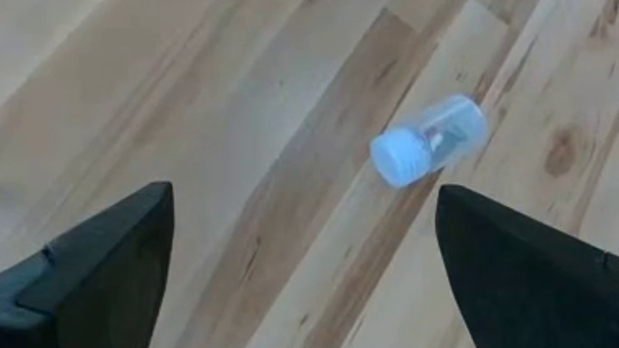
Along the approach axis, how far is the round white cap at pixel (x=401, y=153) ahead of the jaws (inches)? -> 6.9
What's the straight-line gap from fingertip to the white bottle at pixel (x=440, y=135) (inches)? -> 8.3
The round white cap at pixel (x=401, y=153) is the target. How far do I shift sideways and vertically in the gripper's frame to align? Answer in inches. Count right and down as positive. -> [2.5, 2.5]
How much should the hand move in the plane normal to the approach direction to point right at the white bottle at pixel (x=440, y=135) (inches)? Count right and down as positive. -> [3.4, 2.2]
